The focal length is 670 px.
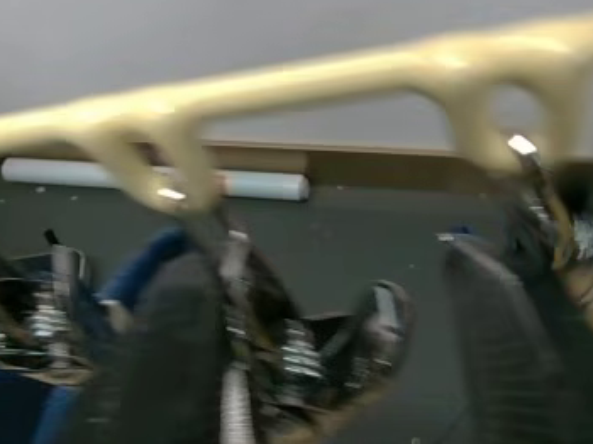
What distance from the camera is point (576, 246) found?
0.093 m

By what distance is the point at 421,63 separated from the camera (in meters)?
0.090

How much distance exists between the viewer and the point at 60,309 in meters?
0.120

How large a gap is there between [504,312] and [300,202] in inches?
41.93

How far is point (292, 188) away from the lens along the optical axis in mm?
1142

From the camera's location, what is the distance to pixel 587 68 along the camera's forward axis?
0.272 feet

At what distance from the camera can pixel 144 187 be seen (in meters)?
0.102

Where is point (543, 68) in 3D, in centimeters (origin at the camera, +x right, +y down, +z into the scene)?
(3.1, -1.9, 8.2)

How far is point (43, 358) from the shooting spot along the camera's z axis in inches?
4.73

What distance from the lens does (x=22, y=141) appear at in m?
0.112

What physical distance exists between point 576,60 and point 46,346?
9.8cm

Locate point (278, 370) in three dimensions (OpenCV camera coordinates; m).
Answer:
(-0.003, 0.025, 0.112)

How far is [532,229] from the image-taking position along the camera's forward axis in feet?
0.303

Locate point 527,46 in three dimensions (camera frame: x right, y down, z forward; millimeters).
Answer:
(29, -22, 83)
